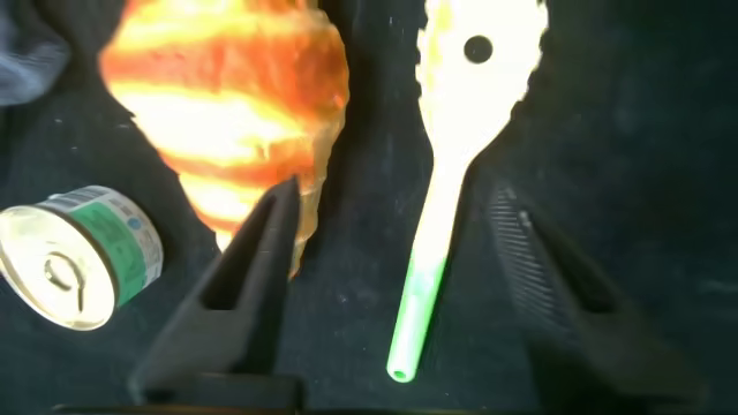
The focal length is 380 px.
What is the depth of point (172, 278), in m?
0.203
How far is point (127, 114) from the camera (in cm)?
16.9
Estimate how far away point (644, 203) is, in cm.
13.2
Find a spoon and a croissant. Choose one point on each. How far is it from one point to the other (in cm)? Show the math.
Spoon: pixel (480, 36), depth ≈ 12.2 cm
Croissant: pixel (224, 69), depth ≈ 10.7 cm
Difference across the image ≈ 8.0 cm
Depth difference = 12.2 − 10.7 = 1.5 cm
Distance = √(difference across the image² + depth difference²) = √(8.0² + 1.5²) = 8.1 cm
